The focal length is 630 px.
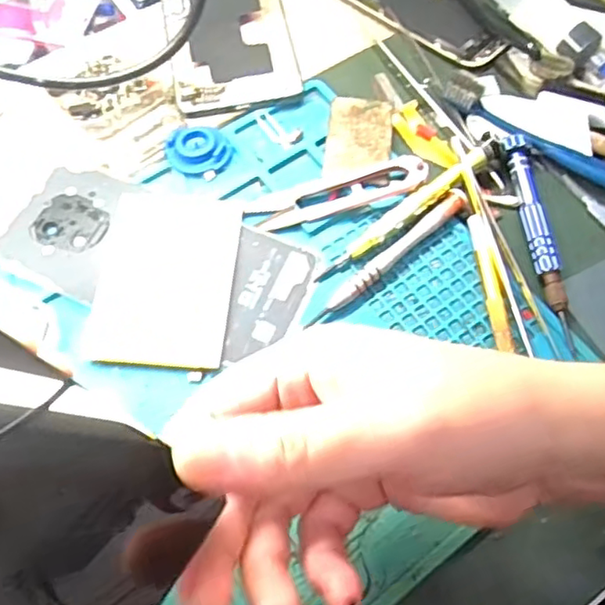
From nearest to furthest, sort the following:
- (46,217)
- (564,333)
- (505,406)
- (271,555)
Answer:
(505,406), (271,555), (564,333), (46,217)

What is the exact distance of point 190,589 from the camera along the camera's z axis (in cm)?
18.2

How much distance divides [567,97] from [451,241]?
117mm

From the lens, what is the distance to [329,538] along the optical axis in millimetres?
217

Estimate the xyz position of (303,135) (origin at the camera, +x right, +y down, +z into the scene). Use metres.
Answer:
(0.000, -0.097, 0.359)

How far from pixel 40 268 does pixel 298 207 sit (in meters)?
0.136

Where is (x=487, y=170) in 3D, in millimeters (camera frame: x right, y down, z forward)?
(102, -73, 338)

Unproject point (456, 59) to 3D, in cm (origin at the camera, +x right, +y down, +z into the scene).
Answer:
(9.5, -15.1, 37.9)

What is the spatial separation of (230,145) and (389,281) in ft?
0.396

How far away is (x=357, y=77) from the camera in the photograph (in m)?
0.382

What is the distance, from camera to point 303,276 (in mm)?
319

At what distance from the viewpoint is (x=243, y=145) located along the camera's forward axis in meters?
0.356

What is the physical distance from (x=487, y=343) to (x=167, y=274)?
0.164m

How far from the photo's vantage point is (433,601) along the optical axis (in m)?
0.257

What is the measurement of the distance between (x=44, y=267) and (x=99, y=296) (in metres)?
0.033

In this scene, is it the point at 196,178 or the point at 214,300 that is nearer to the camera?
the point at 214,300

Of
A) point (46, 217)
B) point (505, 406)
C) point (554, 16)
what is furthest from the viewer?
point (554, 16)

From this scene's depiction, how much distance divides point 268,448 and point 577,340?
0.638 feet

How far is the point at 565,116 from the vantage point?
0.347m

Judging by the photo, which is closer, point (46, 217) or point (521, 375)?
point (521, 375)

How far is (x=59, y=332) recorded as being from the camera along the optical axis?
309mm

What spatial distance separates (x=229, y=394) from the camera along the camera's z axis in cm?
20.5

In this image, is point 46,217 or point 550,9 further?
point 550,9
